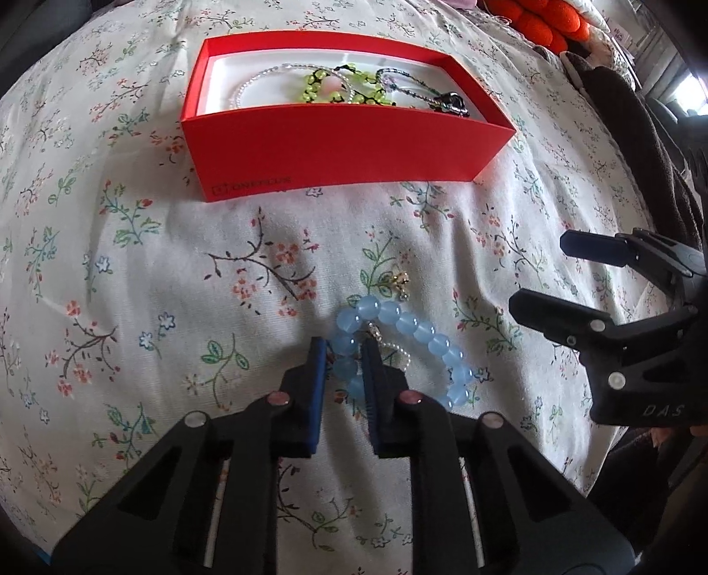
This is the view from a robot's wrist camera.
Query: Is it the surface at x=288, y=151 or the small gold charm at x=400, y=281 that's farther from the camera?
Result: the small gold charm at x=400, y=281
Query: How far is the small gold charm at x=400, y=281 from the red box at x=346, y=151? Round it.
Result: 0.07 m
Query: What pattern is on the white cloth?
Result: It has a floral pattern of small flowers, leaves and branches.
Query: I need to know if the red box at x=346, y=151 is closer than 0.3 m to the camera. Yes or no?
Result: yes
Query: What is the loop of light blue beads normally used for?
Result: It is normally worn around the wrist as jewellery.
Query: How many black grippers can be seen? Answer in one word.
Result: Two
